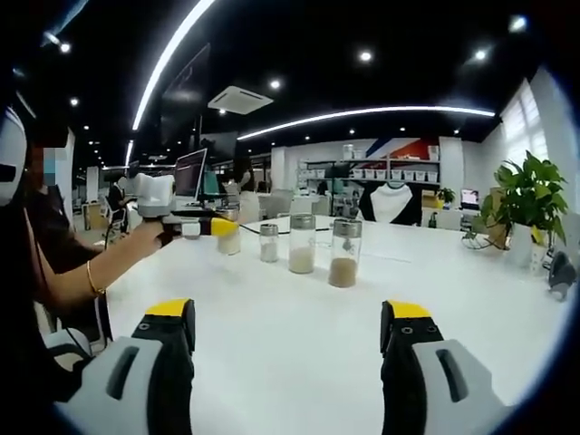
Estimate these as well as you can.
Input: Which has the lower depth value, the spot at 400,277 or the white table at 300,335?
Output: the white table at 300,335
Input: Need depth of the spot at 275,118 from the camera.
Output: ~443 cm
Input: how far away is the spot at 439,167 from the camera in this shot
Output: ~348 cm
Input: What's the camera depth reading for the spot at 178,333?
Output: ~7 cm
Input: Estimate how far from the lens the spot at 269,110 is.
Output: ~395 cm
